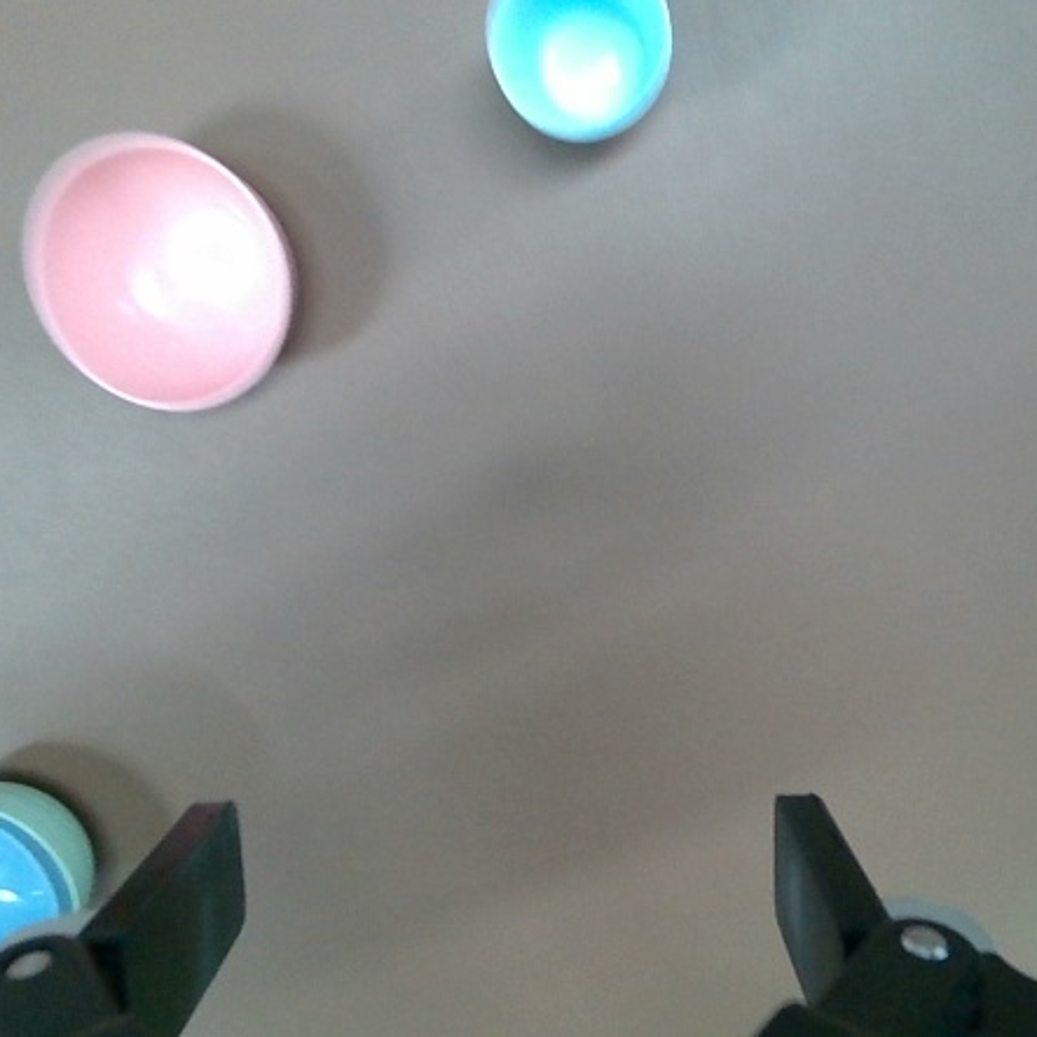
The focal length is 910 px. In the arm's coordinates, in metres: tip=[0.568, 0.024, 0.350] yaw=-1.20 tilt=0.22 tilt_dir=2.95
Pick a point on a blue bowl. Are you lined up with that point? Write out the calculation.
Blue bowl: at (579, 17)
Spot straight below the gripper: (621, 396)
Offset right in the picture ≈ -0.021 m
Offset up in the picture ≈ 0.188 m
Picture right, in the arm's axes = (cos(yaw), sin(yaw)) = (cos(-1.20), sin(-1.20)) = (0.362, -0.932)
Picture up, in the arm's axes = (-sin(yaw), cos(yaw)) = (0.932, 0.362)
Move = offset right × picture right + offset up × picture up = -0.021 × (0.362, -0.932) + 0.188 × (0.932, 0.362) = (0.168, 0.088) m
Target = tip + move = (0.568, 0.024) + (0.168, 0.088) = (0.736, 0.112) m
Length of the move = √(0.168² + 0.088²) = 0.190 m
Lined up (within 0.02 m)? 0.190 ≥ 0.02, so no
